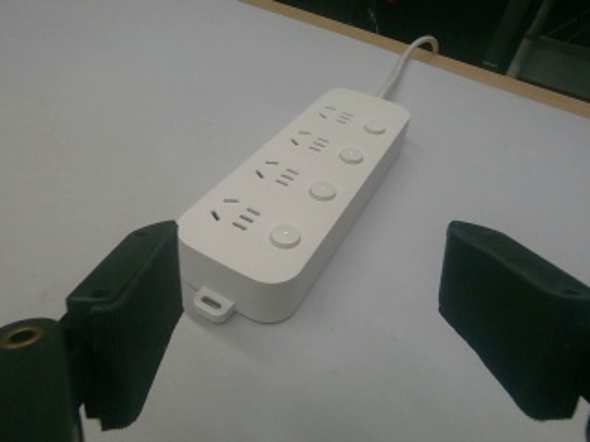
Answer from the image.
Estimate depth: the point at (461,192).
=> Estimated at 29cm.
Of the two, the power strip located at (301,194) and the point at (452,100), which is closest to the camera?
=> Closer: the power strip located at (301,194)
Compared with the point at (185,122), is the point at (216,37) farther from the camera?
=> yes
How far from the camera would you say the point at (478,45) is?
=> Somewhere near 169cm.
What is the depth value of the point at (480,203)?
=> About 28cm.
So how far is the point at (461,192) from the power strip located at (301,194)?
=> Estimated: 14cm.
